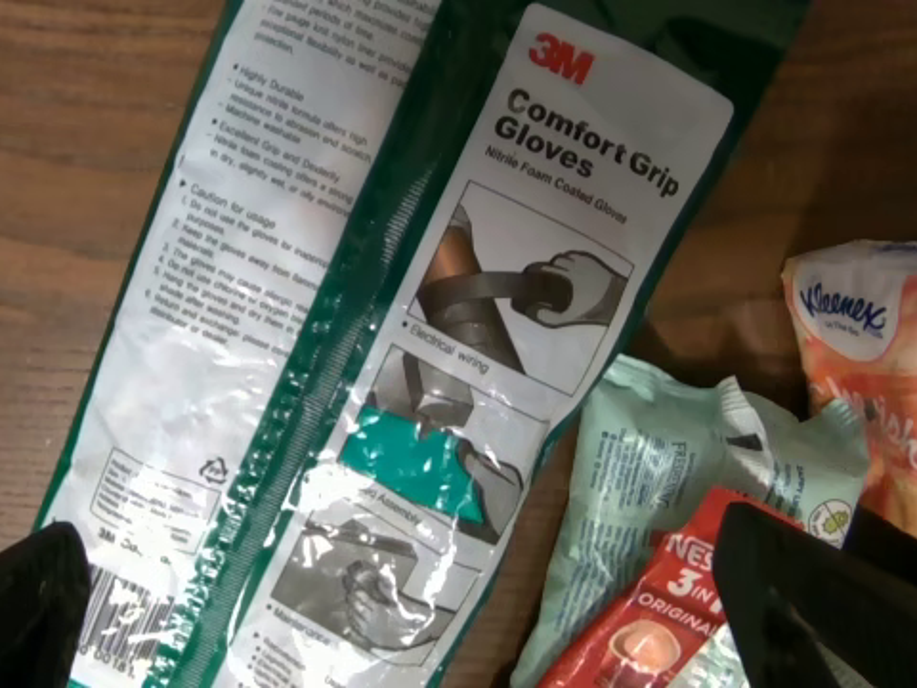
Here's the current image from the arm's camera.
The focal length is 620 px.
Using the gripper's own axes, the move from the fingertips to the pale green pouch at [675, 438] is 7.7 cm to the right, 2.2 cm down and 7.0 cm forward.
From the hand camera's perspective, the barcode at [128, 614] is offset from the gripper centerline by 8.3 cm down.
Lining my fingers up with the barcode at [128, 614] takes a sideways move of 7.9 cm to the left.
